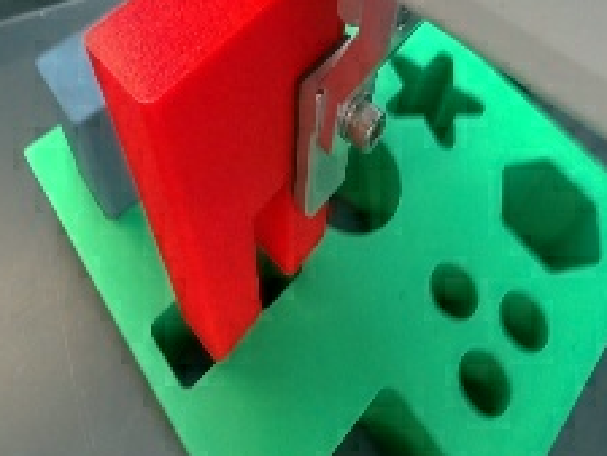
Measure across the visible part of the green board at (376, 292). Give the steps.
Actual size ≈ 23.6 cm
Opposite edges: (166, 406), (603, 171)
Size in the image = √((603 - 166)² + (406 - 171)²) = 496 px
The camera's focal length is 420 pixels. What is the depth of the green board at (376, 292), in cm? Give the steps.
Depth = focal length · actual size / size in the image = 420 · 23.6 / 496 = 20.0 cm
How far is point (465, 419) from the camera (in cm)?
16.7
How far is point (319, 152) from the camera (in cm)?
13.0
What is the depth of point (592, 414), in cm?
22.2
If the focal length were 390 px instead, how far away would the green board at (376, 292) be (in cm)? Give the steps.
Depth = focal length · actual size / size in the image = 390 · 23.6 / 496 = 18.6 cm
